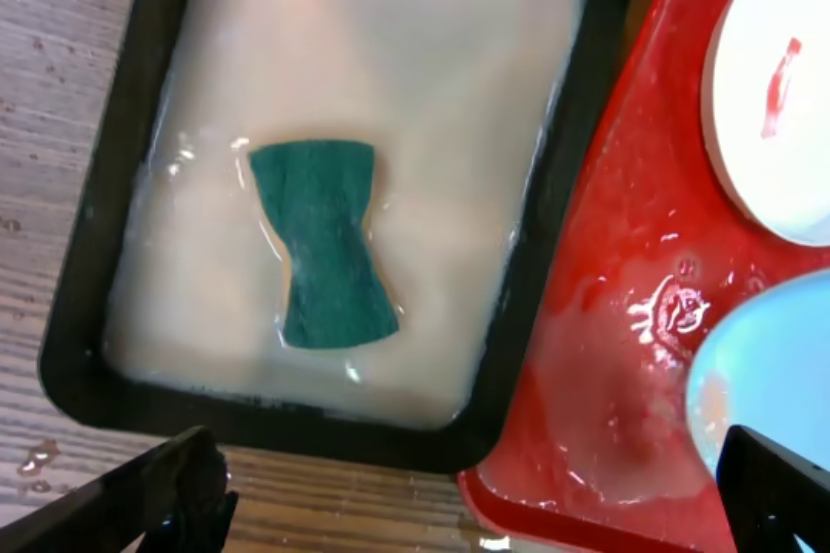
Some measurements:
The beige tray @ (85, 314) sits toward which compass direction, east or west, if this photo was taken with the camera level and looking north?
west
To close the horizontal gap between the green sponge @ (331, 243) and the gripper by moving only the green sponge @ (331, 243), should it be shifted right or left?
right
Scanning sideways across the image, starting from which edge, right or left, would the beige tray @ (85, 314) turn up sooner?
left
